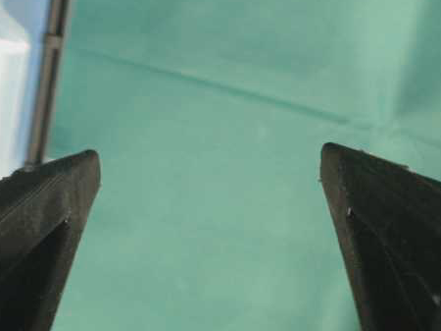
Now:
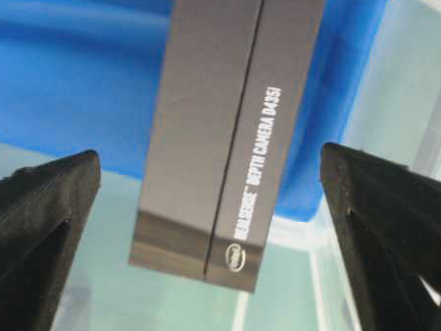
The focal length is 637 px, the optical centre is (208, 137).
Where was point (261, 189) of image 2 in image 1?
out of view
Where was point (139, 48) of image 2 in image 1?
out of view
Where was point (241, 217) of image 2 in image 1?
out of view
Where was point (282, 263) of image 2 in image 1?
hidden
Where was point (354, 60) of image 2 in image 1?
hidden
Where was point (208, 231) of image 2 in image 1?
out of view
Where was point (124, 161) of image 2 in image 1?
out of view
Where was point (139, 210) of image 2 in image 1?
out of view
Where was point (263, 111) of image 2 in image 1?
out of view
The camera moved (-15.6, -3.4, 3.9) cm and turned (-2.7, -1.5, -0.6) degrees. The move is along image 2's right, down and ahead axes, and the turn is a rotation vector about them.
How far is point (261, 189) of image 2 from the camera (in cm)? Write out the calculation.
In image 1: out of view, so can't triangulate
Depth: about 23.7 cm
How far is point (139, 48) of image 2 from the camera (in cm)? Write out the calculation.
In image 1: out of view, so can't triangulate
Depth: about 31.4 cm
